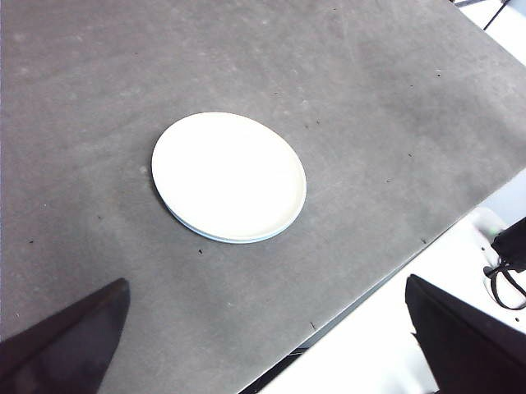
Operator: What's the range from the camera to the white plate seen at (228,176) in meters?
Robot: around 0.505 meters
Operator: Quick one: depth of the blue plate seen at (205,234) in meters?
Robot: around 0.455 meters
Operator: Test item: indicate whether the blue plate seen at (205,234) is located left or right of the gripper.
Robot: left
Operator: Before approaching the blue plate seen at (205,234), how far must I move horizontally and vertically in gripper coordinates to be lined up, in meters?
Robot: 0.079 meters to the left, then 0.131 meters down
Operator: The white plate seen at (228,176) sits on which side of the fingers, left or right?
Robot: left
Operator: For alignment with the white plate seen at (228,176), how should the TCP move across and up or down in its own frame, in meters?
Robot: 0.057 meters to the left, then 0.080 meters down
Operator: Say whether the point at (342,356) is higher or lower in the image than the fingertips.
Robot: lower
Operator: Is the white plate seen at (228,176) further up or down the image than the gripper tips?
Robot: up
